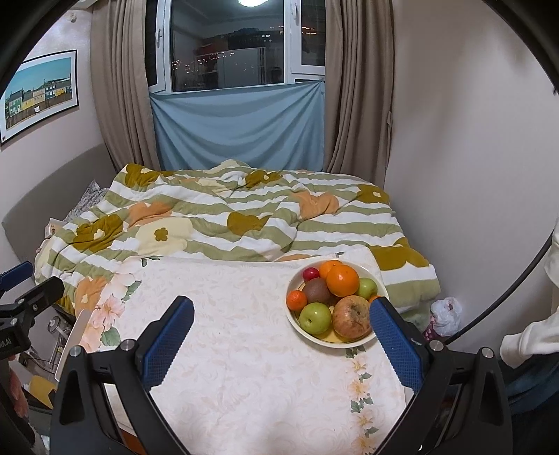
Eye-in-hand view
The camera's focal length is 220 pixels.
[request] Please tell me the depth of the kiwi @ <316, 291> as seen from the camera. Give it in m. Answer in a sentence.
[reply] The estimated depth of the kiwi @ <316, 291> from the camera is 0.369m.
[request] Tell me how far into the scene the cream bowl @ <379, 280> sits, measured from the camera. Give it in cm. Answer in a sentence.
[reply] Measured from the camera, the cream bowl @ <379, 280> is 39.0cm away.
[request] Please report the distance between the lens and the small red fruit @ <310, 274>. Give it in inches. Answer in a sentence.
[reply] Along the camera's viewing axis, the small red fruit @ <310, 274> is 16.0in out.
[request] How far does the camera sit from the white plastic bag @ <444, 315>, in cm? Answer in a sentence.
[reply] The depth of the white plastic bag @ <444, 315> is 59.8cm.
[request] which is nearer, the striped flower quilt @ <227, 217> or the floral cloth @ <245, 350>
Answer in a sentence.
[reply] Out of the striped flower quilt @ <227, 217> and the floral cloth @ <245, 350>, closest to the camera is the floral cloth.
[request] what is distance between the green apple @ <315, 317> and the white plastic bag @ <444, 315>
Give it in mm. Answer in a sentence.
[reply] distance from the green apple @ <315, 317> to the white plastic bag @ <444, 315> is roughly 655mm
